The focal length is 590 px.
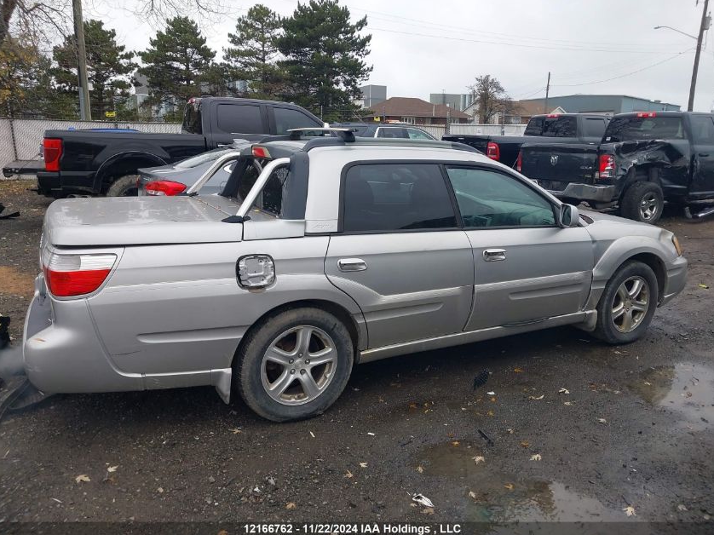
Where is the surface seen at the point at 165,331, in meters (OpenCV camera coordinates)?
(-1.03, 0.34, 3.16)

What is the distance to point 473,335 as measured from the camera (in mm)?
4231

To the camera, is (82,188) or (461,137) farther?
(461,137)

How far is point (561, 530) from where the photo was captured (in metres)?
2.76

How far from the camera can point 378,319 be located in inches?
148

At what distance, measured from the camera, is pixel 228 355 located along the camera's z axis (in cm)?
335

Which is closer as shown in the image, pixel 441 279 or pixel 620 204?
pixel 441 279

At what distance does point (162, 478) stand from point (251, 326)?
92 centimetres

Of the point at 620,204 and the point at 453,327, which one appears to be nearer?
the point at 453,327

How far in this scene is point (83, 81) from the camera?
1669 cm

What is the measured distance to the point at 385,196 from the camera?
154 inches

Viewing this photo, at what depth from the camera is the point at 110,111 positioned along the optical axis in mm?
31376

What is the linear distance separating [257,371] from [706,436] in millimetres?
2782

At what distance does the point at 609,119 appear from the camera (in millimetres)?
12400

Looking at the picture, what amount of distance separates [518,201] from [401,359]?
1.53 m

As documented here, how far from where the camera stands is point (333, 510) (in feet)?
9.35

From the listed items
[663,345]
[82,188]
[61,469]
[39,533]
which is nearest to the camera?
[39,533]

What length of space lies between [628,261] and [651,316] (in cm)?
62

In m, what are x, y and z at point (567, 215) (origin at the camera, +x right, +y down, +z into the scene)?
(1.61, -0.40, 4.52)

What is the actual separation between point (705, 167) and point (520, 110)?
5792 centimetres

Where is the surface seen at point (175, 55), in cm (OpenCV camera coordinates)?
(-1068, -1243, 3461)

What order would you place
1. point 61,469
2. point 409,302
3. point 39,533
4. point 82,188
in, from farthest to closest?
point 82,188
point 409,302
point 61,469
point 39,533

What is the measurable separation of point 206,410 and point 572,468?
2221 millimetres
